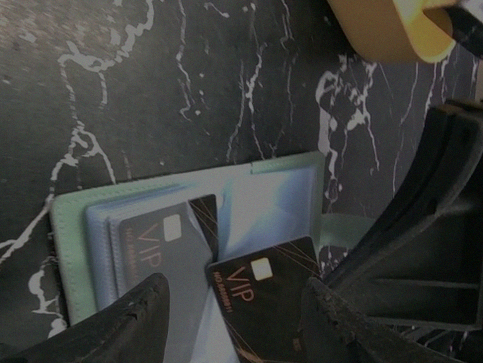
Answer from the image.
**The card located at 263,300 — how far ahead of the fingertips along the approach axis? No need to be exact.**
The forward distance from the fingertips along the tool axis to the card located at 263,300 is 3 cm.

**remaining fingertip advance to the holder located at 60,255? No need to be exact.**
Along the tool axis, the holder located at 60,255 sits beyond the tool tip by 2 cm.

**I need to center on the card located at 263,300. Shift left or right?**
To bring the tool in line with the card located at 263,300, nudge it right.

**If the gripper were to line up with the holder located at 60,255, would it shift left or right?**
To line up with the holder located at 60,255, the gripper must shift left.

